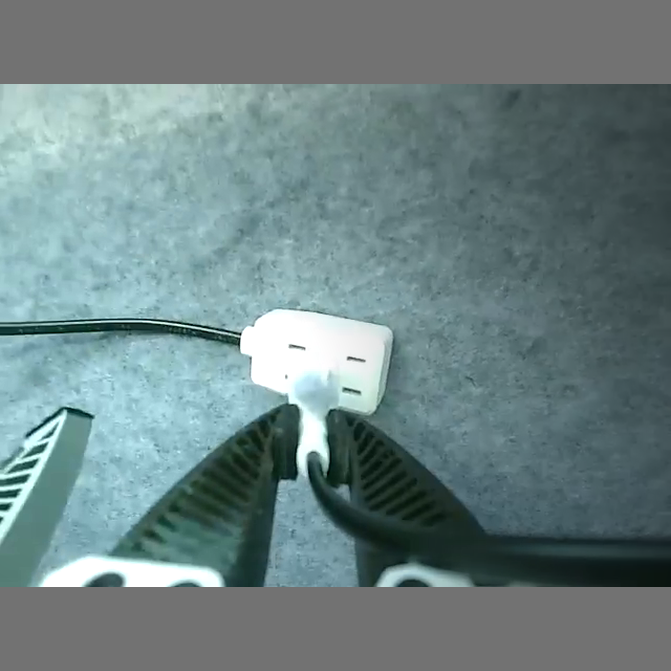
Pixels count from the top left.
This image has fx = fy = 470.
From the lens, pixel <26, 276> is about 195 mm away.
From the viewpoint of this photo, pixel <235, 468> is 102 mm away.
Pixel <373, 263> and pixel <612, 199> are 81 mm apart.
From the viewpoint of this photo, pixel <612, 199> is 155 mm away.
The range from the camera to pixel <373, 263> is 174 mm.
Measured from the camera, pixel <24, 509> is 126 mm away.
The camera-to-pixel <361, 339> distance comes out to 160 mm.
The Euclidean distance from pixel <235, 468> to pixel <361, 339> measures 71 mm.
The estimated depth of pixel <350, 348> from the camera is 160 mm.
